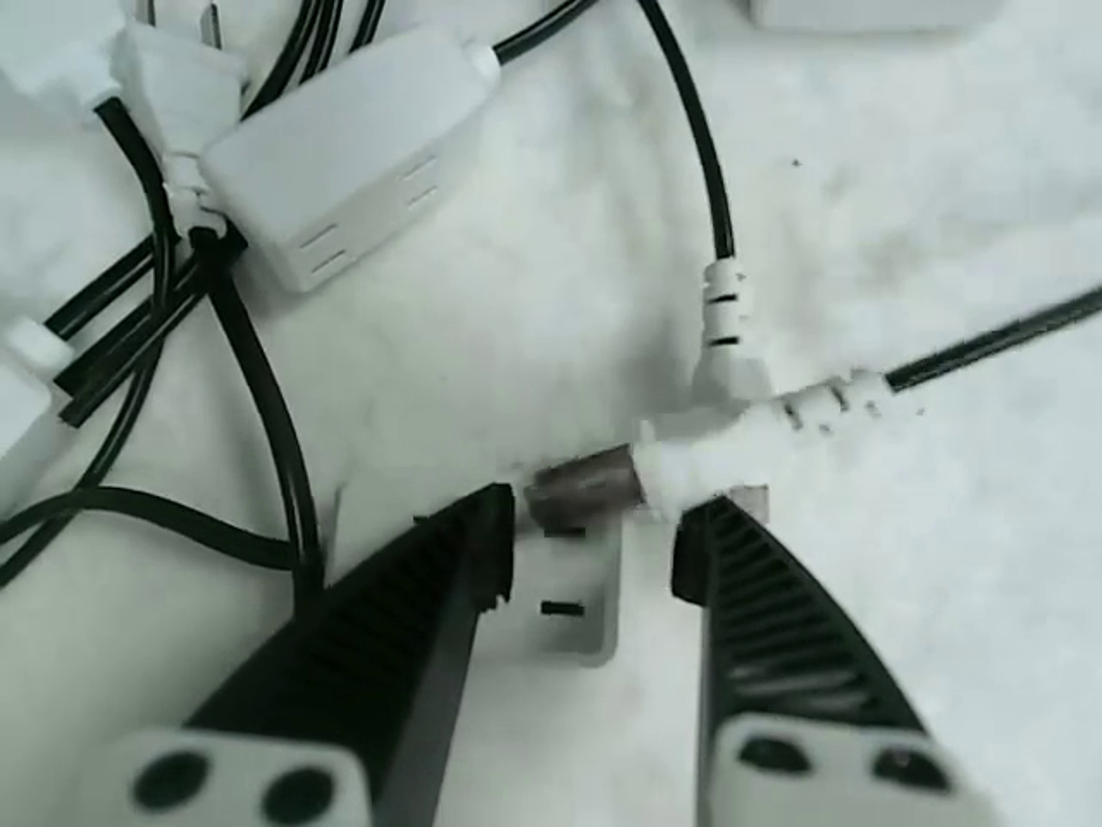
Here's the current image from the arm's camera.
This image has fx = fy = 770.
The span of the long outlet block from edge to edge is 31 millimetres.
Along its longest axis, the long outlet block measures 55 millimetres.
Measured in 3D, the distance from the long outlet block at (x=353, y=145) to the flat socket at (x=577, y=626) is 91 millimetres.
